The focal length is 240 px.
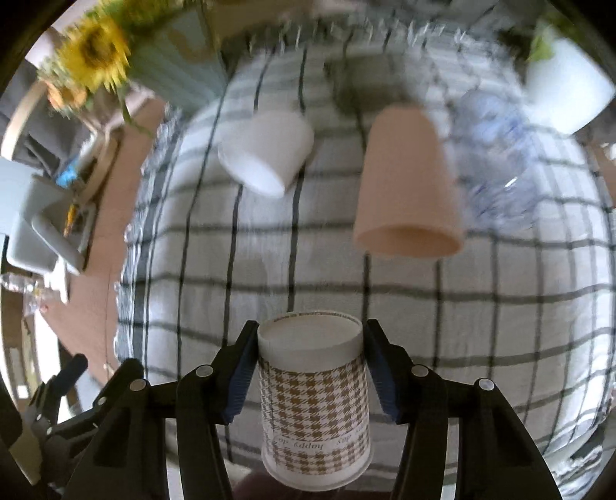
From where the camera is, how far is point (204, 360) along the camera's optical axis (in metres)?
0.198

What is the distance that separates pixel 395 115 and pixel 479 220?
0.114 m

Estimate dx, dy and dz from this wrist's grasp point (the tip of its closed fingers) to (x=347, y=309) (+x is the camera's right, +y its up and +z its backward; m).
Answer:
(0.027, 0.001, -0.051)

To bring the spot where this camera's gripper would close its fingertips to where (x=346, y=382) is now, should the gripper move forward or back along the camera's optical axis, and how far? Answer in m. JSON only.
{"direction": "back", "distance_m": 0.043}

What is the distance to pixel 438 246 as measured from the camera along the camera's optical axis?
150 millimetres

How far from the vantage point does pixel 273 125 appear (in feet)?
0.521

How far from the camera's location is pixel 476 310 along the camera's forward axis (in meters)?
0.155

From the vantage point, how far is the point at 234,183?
22.6cm

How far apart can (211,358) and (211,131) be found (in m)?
0.272

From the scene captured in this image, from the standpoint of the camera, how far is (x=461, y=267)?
165 mm

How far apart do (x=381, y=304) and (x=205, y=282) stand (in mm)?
160

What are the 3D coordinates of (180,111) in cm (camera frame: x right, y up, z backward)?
(-21.7, 25.4, -28.8)

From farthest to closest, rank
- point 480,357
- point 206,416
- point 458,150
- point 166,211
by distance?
point 166,211
point 458,150
point 480,357
point 206,416

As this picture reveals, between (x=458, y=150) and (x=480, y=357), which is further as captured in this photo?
(x=458, y=150)

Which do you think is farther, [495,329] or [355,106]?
[355,106]

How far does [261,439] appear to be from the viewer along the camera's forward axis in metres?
0.172

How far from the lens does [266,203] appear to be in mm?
211

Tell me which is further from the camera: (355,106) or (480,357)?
(355,106)

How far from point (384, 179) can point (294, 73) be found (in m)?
0.254

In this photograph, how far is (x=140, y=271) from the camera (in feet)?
0.781

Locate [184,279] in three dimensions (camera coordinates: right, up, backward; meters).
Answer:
(-0.129, -0.015, -0.219)

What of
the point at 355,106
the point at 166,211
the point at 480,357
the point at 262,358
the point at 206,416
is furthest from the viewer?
the point at 166,211

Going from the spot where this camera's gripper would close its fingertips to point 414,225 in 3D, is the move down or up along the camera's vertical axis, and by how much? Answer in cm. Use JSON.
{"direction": "up", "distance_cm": 5.6}

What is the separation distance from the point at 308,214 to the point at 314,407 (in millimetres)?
156

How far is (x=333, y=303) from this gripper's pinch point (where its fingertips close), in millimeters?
57

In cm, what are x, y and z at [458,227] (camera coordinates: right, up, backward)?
(8.3, 2.1, -11.5)

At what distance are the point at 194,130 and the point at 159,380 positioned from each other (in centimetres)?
32.6
